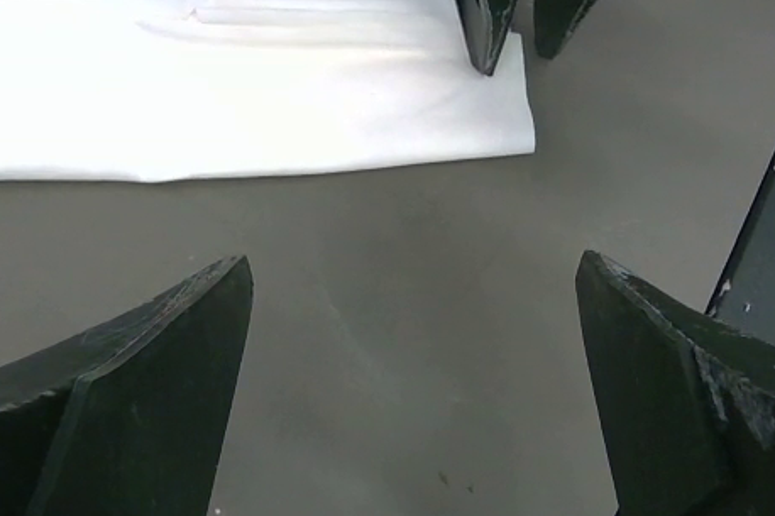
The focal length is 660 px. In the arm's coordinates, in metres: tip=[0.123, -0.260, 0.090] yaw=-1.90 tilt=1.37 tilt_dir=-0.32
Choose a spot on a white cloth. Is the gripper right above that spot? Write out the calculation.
White cloth: at (151, 88)
Going straight down, the gripper lands at: (423, 357)
Gap right in the picture ~ -0.109 m
Gap up in the picture ~ 0.105 m
Picture right, in the arm's axes = (cos(yaw), sin(yaw)) = (cos(-1.90), sin(-1.90)) = (-0.323, -0.946)
Picture up, in the arm's axes = (-sin(yaw), cos(yaw)) = (0.946, -0.323)
Move = gap right * picture right + gap up * picture up = -0.109 * (-0.323, -0.946) + 0.105 * (0.946, -0.323) = (0.135, 0.069) m
Target = tip + move = (0.123, -0.260) + (0.135, 0.069) = (0.258, -0.191) m
Distance to move = sqrt(0.135**2 + 0.069**2) = 0.152 m
Lined up (within 0.02 m)? 0.152 >= 0.02, so no
